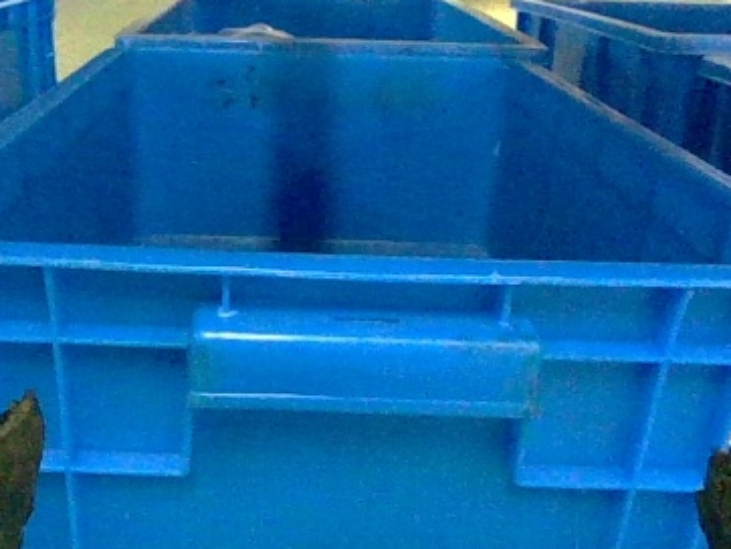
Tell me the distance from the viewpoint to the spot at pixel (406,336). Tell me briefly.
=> The depth is 240 mm.
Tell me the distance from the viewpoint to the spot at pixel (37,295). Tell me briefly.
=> The depth is 235 mm.
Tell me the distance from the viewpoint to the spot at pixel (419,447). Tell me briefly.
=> The depth is 270 mm.
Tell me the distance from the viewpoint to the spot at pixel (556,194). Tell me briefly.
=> The depth is 527 mm.
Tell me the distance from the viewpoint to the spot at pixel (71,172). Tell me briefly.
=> The depth is 445 mm.
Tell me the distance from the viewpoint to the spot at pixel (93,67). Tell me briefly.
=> The depth is 521 mm.
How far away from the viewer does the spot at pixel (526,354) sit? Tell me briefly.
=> Approximately 243 mm.
